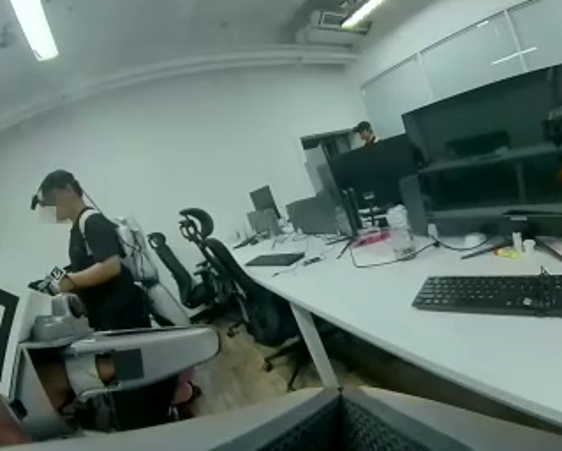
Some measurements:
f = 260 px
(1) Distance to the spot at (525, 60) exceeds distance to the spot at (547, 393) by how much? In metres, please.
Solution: Around 1.57 m deeper.
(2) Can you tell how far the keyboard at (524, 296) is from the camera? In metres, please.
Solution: 0.36 m, roughly.
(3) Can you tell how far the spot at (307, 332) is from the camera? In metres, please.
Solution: Estimated at 1.03 m.
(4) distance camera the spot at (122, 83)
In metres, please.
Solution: Its depth is about 2.83 m.
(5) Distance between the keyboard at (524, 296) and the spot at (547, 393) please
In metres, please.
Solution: Looks like 0.23 m.
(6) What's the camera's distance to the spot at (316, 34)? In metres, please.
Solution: Close to 3.36 m.
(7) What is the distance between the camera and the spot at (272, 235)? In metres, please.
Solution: The depth is 2.48 m.
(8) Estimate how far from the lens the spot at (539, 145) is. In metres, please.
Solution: Somewhere near 0.43 m.
